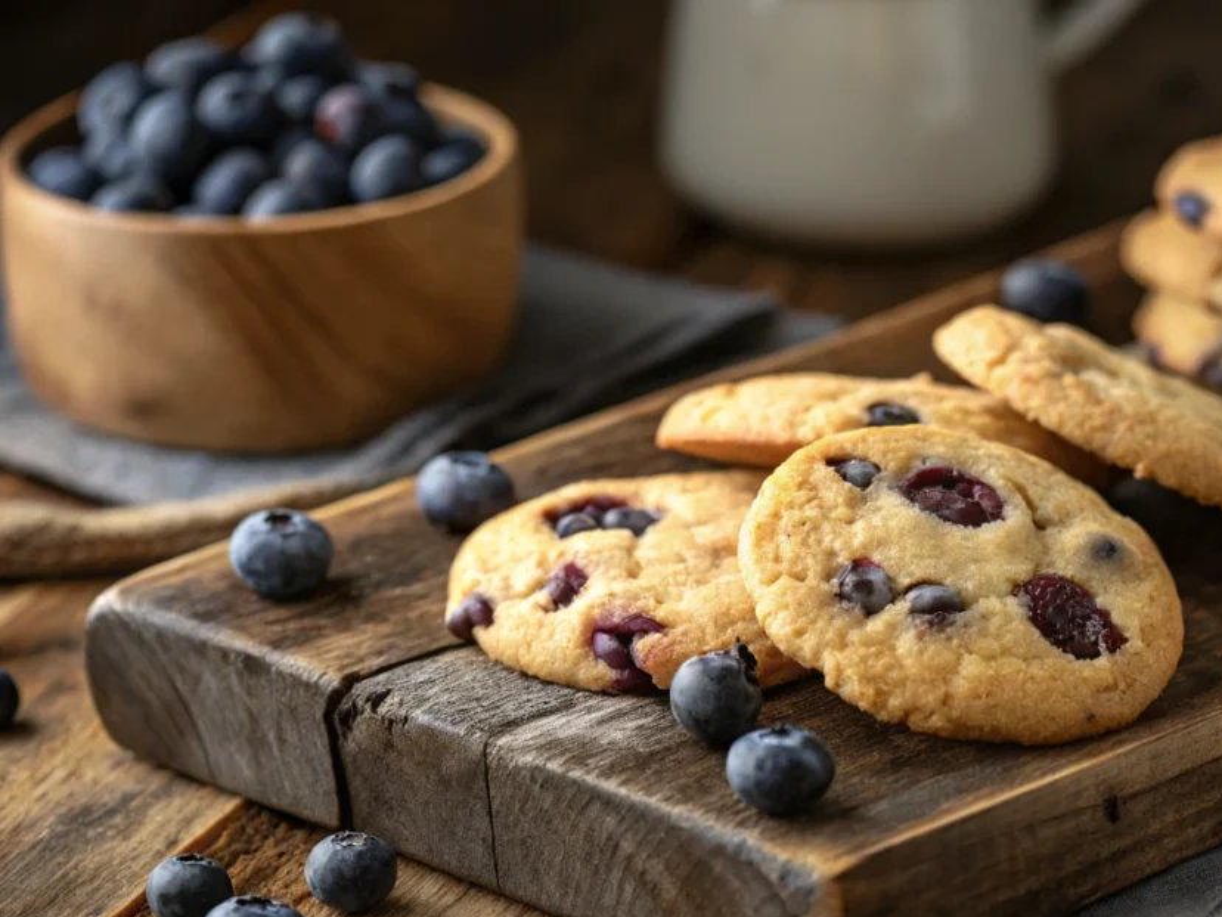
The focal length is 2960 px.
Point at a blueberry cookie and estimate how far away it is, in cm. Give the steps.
Pixel: (837, 411)
Endpoints: (669, 414), (1104, 467)
Span in the image = √((1104 − 669)² + (467 − 414)²) = 438 px
Actual span ≈ 7.1 cm
Distance from the camera = focal length × actual span / span in the image = 2960 × 7.1 / 438 = 48.0 cm
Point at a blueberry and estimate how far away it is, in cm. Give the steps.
Pixel: (779, 768)
Endpoints: (725, 768), (833, 770)
Span in the image = √((833 − 725)² + (770 − 768)²) = 108 px
Actual span ≈ 1.5 cm
Distance from the camera = focal length × actual span / span in the image = 2960 × 1.5 / 108 = 41.1 cm
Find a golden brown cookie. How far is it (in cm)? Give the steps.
Pixel: (961, 586)
Endpoints: (747, 517), (1176, 659)
Span in the image = √((1176 − 747)² + (659 − 517)²) = 452 px
Actual span ≈ 6.7 cm
Distance from the camera = focal length × actual span / span in the image = 2960 × 6.7 / 452 = 43.9 cm
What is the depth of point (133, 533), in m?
0.530
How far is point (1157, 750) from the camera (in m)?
0.426
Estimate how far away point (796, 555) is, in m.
0.436
